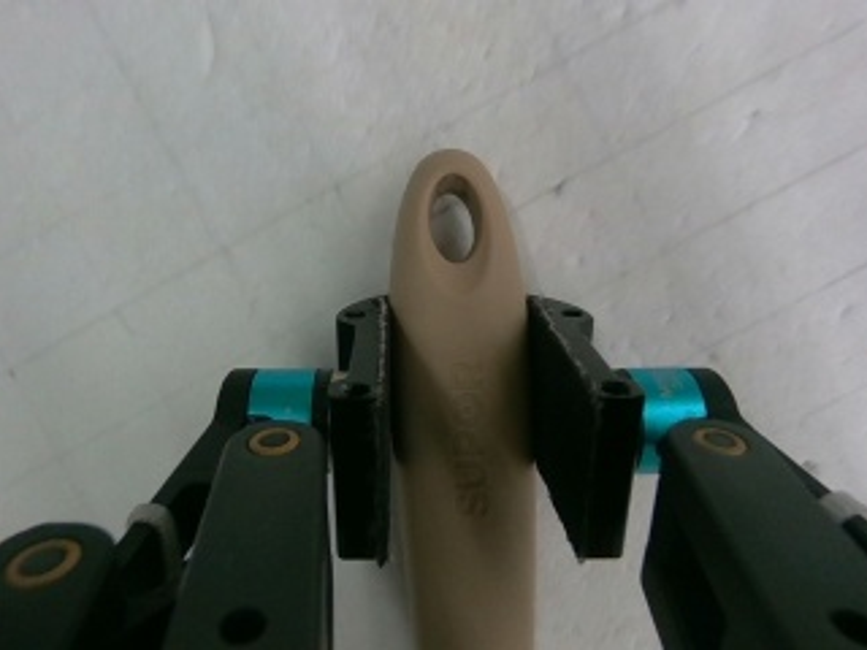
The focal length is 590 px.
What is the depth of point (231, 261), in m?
0.11
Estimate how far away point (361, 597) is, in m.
0.11
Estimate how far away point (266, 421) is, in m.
0.08
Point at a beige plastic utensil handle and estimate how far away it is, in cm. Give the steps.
Position in the image: (461, 407)
Opposite edges: (401, 403), (523, 397)
Size in the image = √((523 - 401)² + (403 - 397)²) = 122 px
Actual size ≈ 1.7 cm
Distance from the camera = focal length × actual size / size in the image = 590 × 1.7 / 122 = 8.2 cm
